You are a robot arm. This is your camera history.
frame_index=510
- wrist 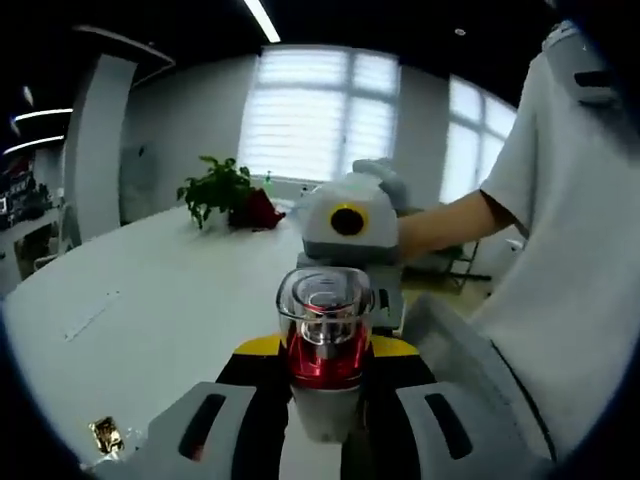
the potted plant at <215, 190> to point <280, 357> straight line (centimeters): 89
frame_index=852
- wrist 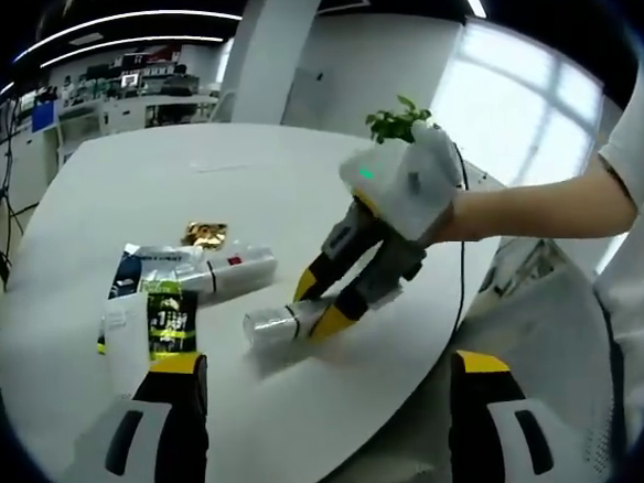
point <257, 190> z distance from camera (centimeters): 47
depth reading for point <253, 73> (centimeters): 215
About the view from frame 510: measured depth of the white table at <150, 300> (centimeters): 38
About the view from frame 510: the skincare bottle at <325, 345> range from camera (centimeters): 8
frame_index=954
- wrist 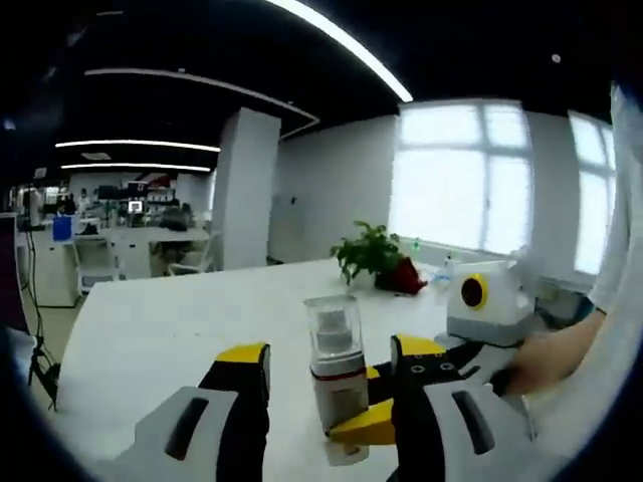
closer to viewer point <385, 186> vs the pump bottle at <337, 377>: pump bottle at <337, 377>
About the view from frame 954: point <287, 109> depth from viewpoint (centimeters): 281
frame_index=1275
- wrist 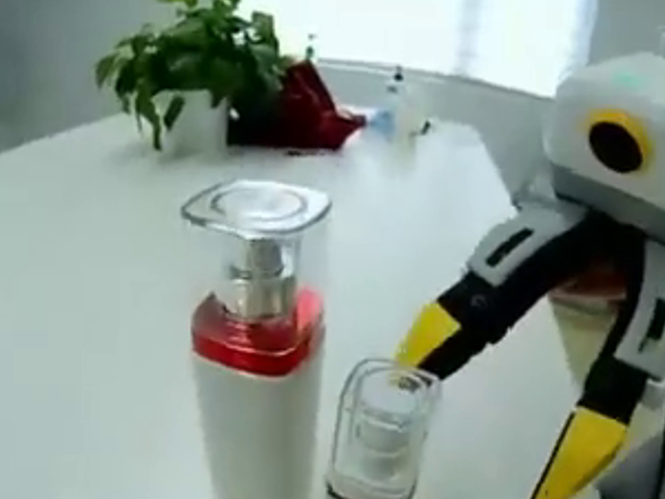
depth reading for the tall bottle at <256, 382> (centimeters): 14
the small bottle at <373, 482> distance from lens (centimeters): 13
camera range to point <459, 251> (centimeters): 55
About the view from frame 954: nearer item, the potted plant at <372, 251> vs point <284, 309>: point <284, 309>
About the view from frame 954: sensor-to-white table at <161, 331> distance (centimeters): 46
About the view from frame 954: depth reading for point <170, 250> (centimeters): 271
